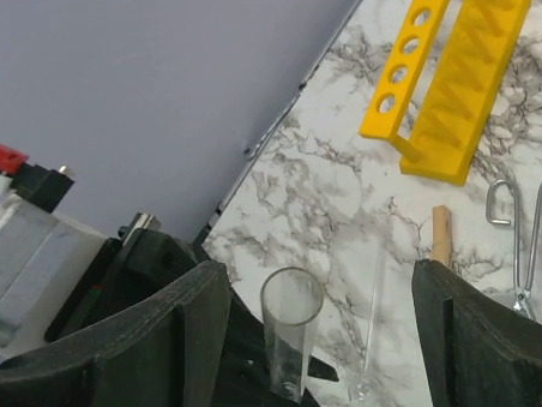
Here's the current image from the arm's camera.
The image puts the yellow holed tube rack @ (439, 148) at a depth of 49.0 cm.
The lateral move that lines the hand up with the yellow holed tube rack @ (439, 148) is 11.1 cm to the right.
